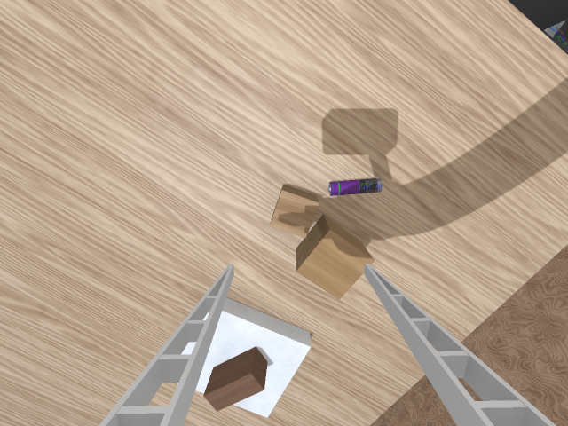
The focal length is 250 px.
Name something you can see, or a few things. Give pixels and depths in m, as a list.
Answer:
- battery [355,186]: 0.241 m
- cube [295,211]: 0.227 m
- block [331,257]: 0.222 m
- box [269,341]: 0.280 m

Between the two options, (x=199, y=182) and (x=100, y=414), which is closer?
(x=199, y=182)

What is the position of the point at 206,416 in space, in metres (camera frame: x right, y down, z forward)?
(-0.110, 0.288, 0.347)

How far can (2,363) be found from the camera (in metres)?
0.33

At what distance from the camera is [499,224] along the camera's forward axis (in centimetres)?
26.1

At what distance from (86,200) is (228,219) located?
15.6 cm

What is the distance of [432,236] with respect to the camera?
0.27 meters

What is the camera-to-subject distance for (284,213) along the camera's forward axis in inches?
8.96

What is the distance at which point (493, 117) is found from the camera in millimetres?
234

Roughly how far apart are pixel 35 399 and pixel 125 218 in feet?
1.06

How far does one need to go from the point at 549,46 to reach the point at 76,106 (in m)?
0.44

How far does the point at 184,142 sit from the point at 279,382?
0.968 feet

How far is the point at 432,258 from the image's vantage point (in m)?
0.27

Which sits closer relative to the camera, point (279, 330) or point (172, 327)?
point (279, 330)

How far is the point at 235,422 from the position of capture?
349mm

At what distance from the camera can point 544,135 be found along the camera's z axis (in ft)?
0.78

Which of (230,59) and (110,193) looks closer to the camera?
(230,59)

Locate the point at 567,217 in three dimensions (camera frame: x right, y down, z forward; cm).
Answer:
(29.5, 0.5, 25.6)
